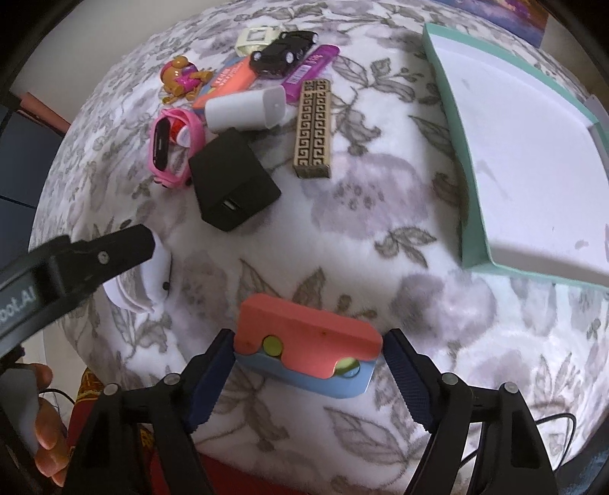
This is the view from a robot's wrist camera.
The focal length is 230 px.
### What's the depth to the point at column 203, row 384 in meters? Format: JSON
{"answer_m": 0.072}

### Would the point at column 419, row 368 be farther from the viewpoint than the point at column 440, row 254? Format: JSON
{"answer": false}

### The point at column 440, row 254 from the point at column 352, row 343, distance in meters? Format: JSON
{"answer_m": 0.068}

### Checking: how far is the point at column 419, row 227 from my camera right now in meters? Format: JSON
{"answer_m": 0.115}

